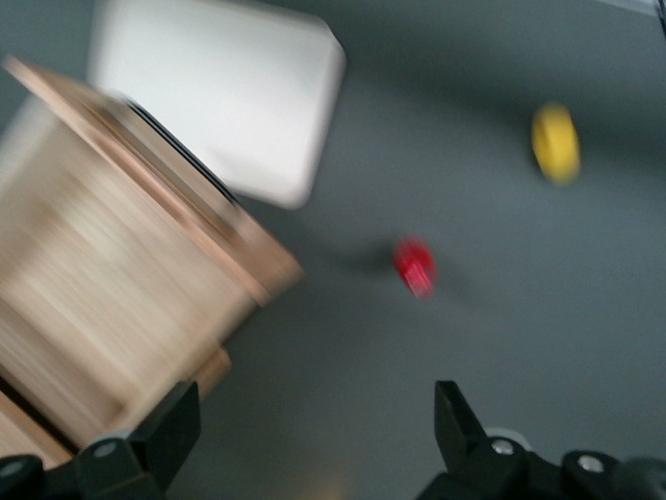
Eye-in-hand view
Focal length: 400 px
Q1. Say whether the point at (108, 295) is located less than 0.2 m from the camera that shot this.
A1. Nope.

Q2. The point at (496, 298) or the point at (59, 406), which one's closer?
A2. The point at (59, 406).

Q3. Can you estimate how far the point at (108, 295) is from the point at (574, 443)? Roughly is fine.
A3. 0.72 m.

Q4. Guess how far the point at (459, 380) is from the lens. Roughly is fine.
A4. 0.64 m.

Q5. Which is closest to the camera between the point at (574, 443) and the point at (90, 438)?
A5. The point at (90, 438).

Q6. How far off is the point at (496, 298) from the point at (266, 48)? Roughly is fine.
A6. 0.52 m.

